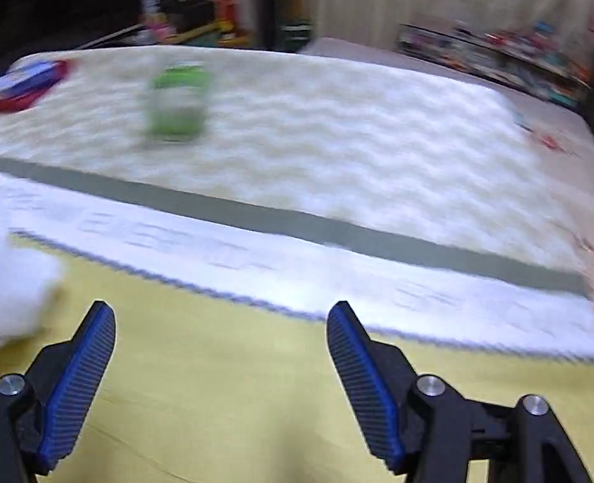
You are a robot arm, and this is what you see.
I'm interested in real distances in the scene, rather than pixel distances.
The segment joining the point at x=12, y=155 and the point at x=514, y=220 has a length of 42.1 centimeters.
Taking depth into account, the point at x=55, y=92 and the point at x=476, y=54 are 239.7 centimeters apart.
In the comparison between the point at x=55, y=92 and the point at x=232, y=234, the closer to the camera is the point at x=232, y=234.
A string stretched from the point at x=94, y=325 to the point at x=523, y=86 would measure 248.1 centimeters.
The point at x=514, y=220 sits 25.4 centimeters from the camera.
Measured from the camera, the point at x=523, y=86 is 189.8 centimeters away.
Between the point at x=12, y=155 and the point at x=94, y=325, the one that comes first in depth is the point at x=94, y=325.
